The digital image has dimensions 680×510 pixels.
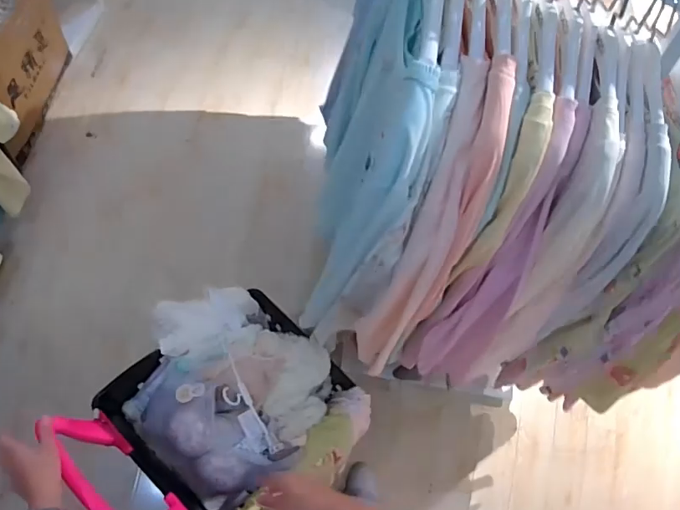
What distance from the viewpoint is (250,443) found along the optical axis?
94.2cm

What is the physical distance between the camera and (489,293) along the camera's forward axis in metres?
0.768

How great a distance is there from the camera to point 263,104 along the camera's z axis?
1.934m

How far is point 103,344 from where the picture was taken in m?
1.446

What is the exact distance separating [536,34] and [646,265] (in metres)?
0.376

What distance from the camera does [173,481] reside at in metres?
0.935

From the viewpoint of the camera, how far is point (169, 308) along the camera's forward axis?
1.046 meters

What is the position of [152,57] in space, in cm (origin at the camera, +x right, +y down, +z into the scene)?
(-75.5, -87.3, 199.6)

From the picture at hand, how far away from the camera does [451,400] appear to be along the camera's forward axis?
152.9 centimetres

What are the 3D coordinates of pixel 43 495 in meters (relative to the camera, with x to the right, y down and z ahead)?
(-0.338, 0.283, 0.482)

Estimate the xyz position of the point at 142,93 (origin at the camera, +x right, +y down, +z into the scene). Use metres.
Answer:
(-0.754, -0.667, 1.885)

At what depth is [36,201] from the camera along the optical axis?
156.2cm

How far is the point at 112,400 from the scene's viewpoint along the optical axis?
3.101ft

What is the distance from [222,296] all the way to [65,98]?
1.295 metres
